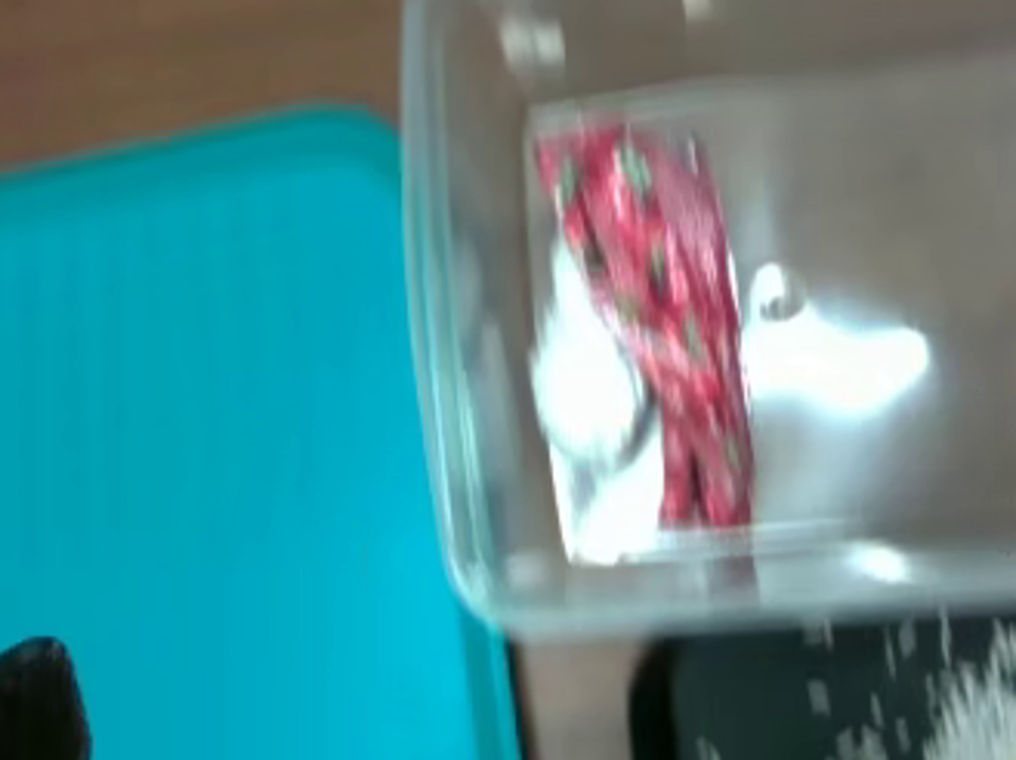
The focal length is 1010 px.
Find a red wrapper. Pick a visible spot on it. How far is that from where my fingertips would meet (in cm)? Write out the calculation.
Where the fingertips would meet: pixel (554, 697), depth ≈ 9.5 cm
Red wrapper: pixel (631, 183), depth ≈ 31.2 cm
Forward = object depth - fingertip depth = 31.2 - 9.5 = 21.7 cm
Right of the fingertips ≈ 2.3 cm
Down from the fingertips ≈ -8.0 cm
Straight-line distance = √(forward² + right² + down²) = √(21.7² + 2.3² + (-8.0)²) = 23.2 cm
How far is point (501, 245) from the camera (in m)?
0.332
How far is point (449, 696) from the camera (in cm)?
32.8
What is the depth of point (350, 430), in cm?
35.2
